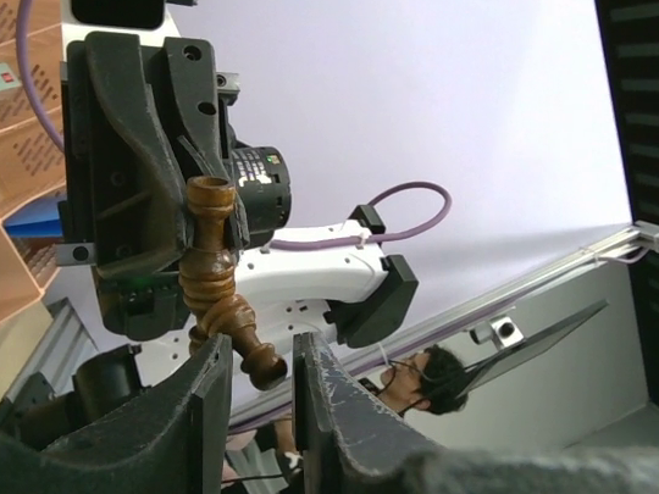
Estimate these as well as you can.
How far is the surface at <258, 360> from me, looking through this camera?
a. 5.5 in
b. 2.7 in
a. 5.5 in
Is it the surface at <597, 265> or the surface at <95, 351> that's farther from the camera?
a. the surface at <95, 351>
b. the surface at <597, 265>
b. the surface at <597, 265>
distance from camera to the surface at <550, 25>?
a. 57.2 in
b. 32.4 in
b. 32.4 in
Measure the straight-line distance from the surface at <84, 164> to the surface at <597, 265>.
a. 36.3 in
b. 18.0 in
a. 36.3 in
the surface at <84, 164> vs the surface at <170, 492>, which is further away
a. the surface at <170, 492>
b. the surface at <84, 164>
b. the surface at <84, 164>
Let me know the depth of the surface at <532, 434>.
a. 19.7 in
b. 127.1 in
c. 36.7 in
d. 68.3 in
b. 127.1 in
